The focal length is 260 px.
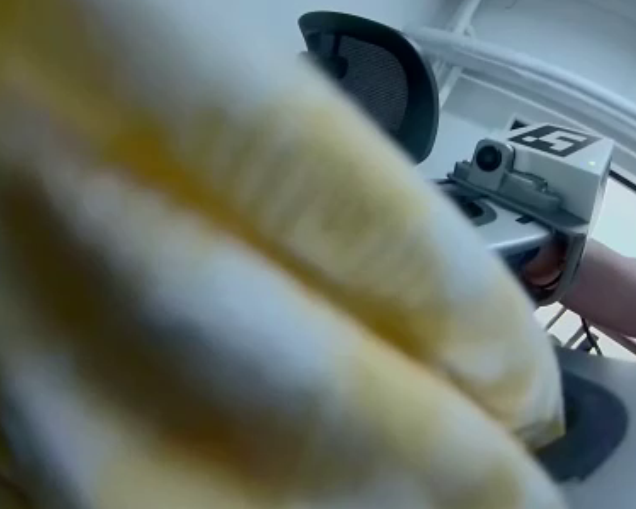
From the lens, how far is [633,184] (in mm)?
1017

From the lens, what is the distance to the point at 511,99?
1.583 metres

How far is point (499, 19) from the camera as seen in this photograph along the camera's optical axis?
1321 mm

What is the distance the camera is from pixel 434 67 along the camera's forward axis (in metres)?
1.864

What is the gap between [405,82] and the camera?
274 millimetres

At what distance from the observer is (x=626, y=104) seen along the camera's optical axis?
0.690 meters

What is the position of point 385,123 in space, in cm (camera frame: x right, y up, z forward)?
(8.4, 18.0, 31.6)

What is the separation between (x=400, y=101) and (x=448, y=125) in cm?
223.4

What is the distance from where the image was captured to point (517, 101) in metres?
1.548

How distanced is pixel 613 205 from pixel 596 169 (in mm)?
2491

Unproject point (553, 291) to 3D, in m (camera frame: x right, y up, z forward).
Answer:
(0.141, -0.030, 0.116)

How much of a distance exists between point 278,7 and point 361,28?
1479mm

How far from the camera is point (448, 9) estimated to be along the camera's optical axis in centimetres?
167.3

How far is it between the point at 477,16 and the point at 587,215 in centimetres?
281.5

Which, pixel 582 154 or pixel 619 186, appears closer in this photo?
pixel 582 154

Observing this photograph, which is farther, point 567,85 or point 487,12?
point 487,12

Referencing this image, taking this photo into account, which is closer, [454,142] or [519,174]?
[519,174]
